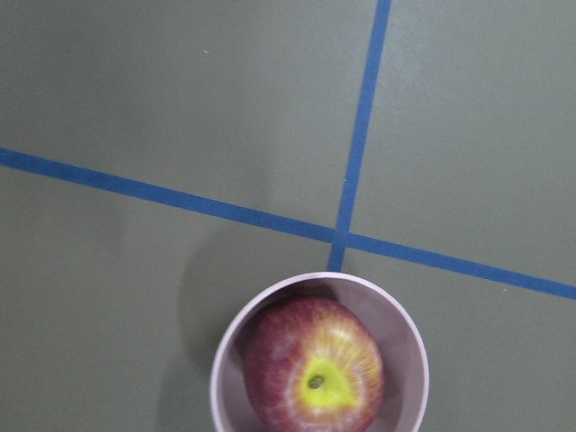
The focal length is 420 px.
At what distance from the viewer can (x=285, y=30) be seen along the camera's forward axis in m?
0.280

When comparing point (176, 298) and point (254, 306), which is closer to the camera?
point (254, 306)

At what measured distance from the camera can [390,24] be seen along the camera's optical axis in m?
0.294

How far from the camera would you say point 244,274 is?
10.72 inches

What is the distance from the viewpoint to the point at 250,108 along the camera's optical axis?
0.275 m

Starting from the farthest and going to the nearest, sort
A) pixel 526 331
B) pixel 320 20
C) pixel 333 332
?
pixel 526 331
pixel 320 20
pixel 333 332

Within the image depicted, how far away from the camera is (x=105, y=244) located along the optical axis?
0.841ft

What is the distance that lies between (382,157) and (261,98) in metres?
0.093

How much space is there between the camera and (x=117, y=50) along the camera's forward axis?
259 mm

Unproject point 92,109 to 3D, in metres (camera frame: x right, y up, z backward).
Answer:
(-0.120, 0.067, -0.256)

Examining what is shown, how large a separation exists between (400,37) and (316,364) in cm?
22.8

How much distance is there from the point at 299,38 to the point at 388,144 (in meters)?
0.094

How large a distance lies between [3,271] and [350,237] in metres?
0.215

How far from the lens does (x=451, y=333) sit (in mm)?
300

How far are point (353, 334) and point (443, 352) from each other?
0.334 ft

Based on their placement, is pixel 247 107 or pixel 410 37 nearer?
pixel 247 107

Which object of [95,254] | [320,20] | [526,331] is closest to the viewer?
[95,254]

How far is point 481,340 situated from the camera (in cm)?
30.4

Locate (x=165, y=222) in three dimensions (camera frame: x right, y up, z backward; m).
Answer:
(-0.077, -0.003, -0.263)

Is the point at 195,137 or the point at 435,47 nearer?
the point at 195,137

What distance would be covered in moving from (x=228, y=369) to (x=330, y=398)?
61 millimetres

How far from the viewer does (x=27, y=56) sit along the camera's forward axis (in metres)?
0.250

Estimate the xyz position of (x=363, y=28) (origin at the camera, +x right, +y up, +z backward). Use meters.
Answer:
(0.052, 0.132, -0.290)
